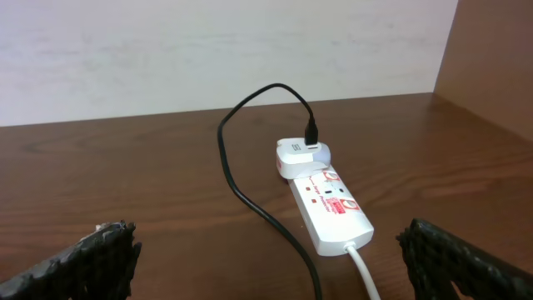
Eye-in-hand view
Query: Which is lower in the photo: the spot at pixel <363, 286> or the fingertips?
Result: The spot at pixel <363, 286>.
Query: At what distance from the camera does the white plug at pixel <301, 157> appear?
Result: About 0.342 metres.
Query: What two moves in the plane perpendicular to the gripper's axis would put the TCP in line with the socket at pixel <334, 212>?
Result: Right 0.075 metres, then down 0.113 metres.
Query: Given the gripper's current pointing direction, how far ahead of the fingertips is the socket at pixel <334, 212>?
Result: About 0.167 metres.
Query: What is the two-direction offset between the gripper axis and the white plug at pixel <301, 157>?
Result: Right 0.045 metres, then down 0.080 metres.
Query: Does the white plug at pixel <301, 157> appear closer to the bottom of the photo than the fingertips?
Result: No.
